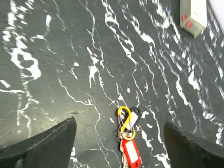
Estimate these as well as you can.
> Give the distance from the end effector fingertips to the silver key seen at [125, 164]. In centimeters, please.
11.3
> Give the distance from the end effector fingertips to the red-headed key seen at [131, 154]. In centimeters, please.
11.1
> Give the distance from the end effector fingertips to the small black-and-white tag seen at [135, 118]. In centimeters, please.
12.0
